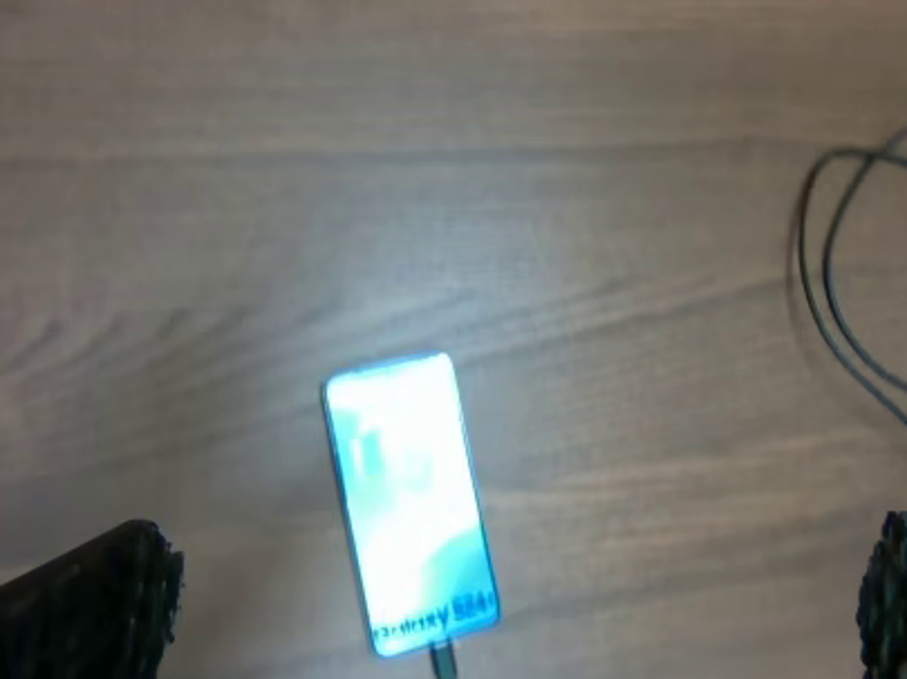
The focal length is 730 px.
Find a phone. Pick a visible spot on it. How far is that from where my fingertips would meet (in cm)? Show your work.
Where the fingertips would meet: at (523, 564), depth ≈ 9.5 cm
Phone: at (390, 402), depth ≈ 42.0 cm
Forward = object depth - fingertip depth = 42.0 - 9.5 = 32.5 cm
Right of the fingertips ≈ -8.0 cm
Down from the fingertips ≈ 2.2 cm
Straight-line distance = √(forward² + right² + down²) = √(32.5² + (-8.0)² + 2.2²) = 33.5 cm
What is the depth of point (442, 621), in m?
0.41
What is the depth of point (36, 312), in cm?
38.1
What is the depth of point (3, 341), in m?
0.38
